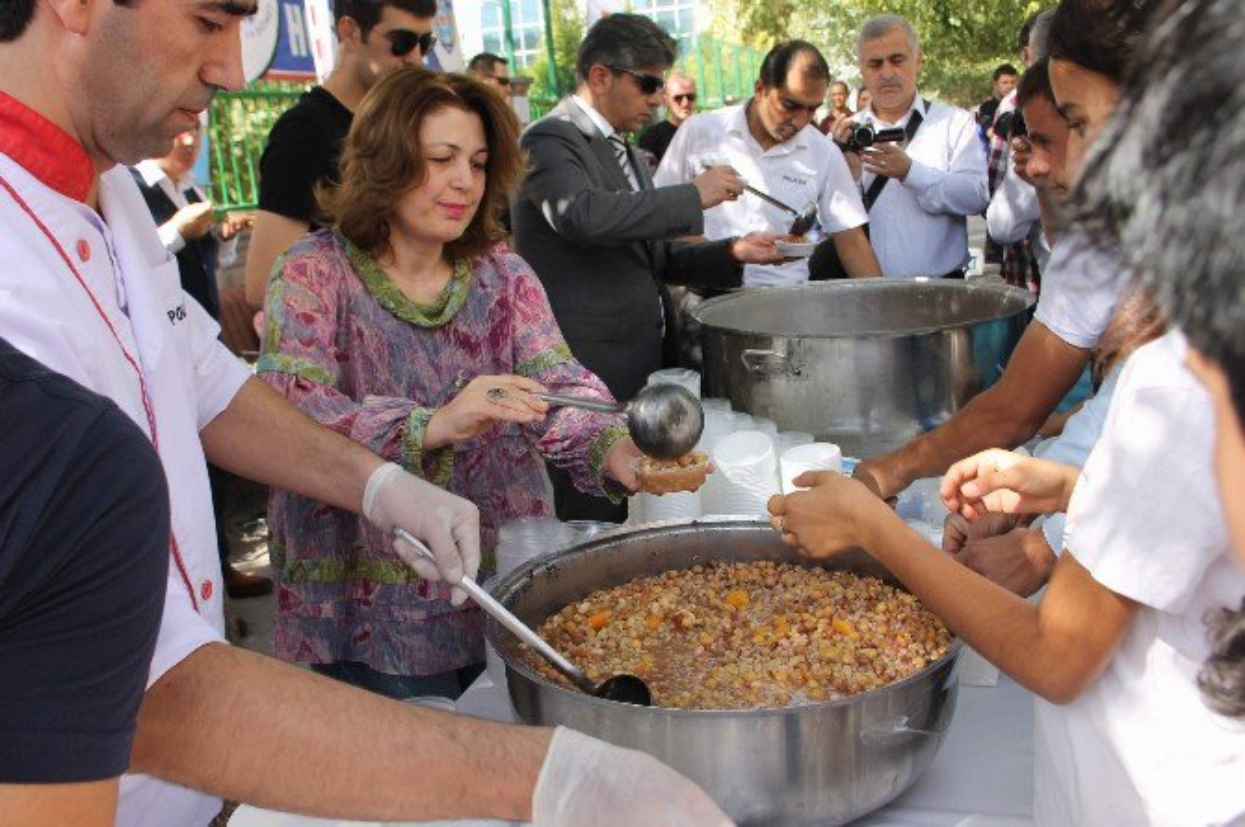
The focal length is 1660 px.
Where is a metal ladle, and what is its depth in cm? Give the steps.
Location: (549, 653)
Opposite edges: (394, 536), (651, 705)
Span in pixels = √((651 - 394)² + (705 - 536)²) = 308 px
Actual span ≈ 37.6 cm
Distance from the camera = focal length × actual span / span in pixels = 1660 × 37.6 / 308 = 202.6 cm
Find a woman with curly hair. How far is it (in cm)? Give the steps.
Location: (420, 381)
Opposite edges: (398, 694), (443, 75)
Span in pixels = √((443 - 398)² + (694 - 75)²) = 621 px
Actual span ≈ 97.2 cm
Distance from the camera = focal length × actual span / span in pixels = 1660 × 97.2 / 621 = 259.8 cm
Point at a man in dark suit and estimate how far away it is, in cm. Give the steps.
Location: (619, 218)
Opposite edges: (615, 519), (619, 13)
Span in pixels = √((619 - 615)² + (519 - 13)²) = 506 px
Actual span ≈ 107.7 cm
Distance from the camera = focal length × actual span / span in pixels = 1660 × 107.7 / 506 = 353.3 cm
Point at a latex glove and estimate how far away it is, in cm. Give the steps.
Location: (426, 525)
Opposite edges: (372, 472), (476, 573)
Span in pixels = √((476 - 372)² + (573 - 472)²) = 145 px
Actual span ≈ 19.5 cm
Distance from the camera = focal length × actual span / span in pixels = 1660 × 19.5 / 145 = 223.2 cm
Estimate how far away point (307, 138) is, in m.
3.100
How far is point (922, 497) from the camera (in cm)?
251.4
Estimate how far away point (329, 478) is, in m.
2.311
